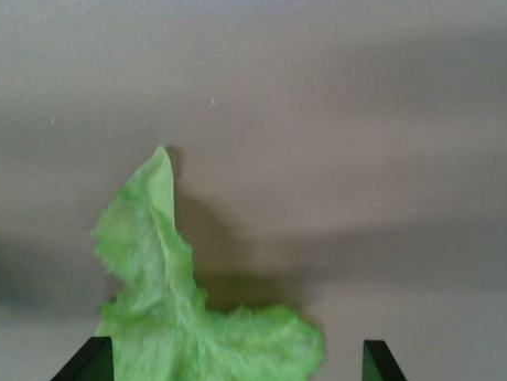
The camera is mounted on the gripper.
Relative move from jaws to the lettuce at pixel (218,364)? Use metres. left 0.017m, down 0.044m, forward 0.069m
